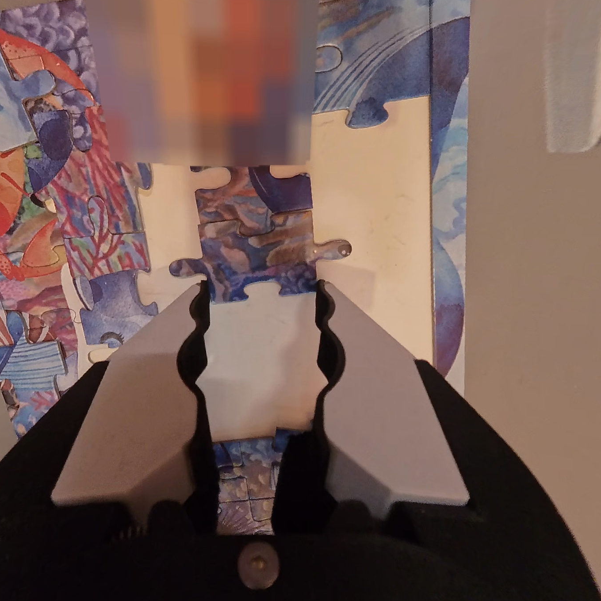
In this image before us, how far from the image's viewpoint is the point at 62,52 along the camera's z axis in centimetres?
12.9

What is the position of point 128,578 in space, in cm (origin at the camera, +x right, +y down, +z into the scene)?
(-2.3, 3.7, 4.4)

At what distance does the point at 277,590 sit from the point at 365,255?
0.128 metres

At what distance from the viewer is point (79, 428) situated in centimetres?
6.8

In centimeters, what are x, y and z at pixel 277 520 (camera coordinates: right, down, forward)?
(-1.1, 10.5, 16.4)

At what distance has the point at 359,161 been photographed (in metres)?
0.148

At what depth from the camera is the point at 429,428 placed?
0.076 meters

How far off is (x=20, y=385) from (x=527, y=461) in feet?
0.812

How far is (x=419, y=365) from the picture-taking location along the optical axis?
9.4cm

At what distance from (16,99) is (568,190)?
218 millimetres

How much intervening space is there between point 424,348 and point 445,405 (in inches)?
3.45

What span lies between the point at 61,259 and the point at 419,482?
0.156 metres

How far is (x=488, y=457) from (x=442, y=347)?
10.0 centimetres

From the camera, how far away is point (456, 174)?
15.1cm

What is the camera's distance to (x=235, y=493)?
175 mm

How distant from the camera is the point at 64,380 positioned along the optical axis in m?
0.156

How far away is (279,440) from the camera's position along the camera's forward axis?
171 millimetres

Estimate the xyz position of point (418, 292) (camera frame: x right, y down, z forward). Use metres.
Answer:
(0.050, -0.003, 0.162)
